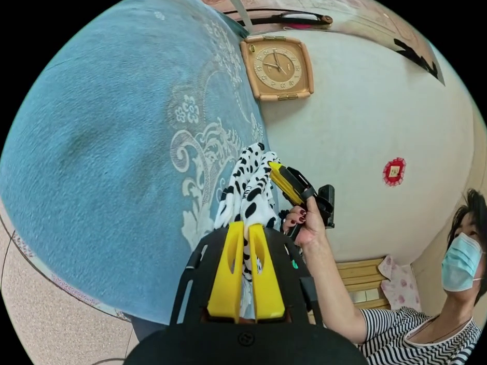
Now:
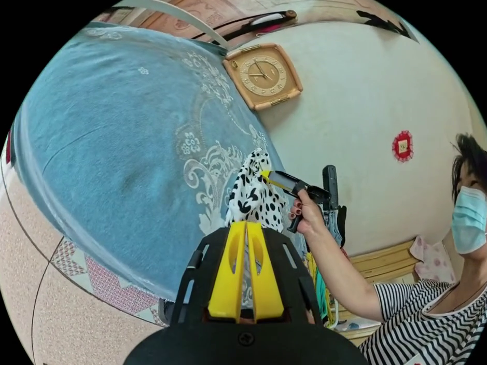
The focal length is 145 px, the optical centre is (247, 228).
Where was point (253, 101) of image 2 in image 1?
[260, 90]
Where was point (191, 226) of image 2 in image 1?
[170, 230]
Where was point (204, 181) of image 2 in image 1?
[196, 164]
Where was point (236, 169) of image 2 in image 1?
[233, 158]
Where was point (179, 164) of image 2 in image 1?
[167, 133]
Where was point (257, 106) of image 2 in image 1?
[263, 96]
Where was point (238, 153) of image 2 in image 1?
[237, 139]
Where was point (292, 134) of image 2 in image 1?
[289, 134]
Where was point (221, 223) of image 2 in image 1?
[210, 225]
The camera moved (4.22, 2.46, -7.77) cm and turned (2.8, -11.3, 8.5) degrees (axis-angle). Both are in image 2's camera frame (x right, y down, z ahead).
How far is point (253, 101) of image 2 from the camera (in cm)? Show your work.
Same point in image 1: (260, 90)
Lens distortion: too large to triangulate
Estimated depth ~ 76.6 cm
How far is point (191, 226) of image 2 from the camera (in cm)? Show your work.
Same point in image 1: (170, 230)
Lens distortion: too large to triangulate
Estimated depth ~ 23.6 cm
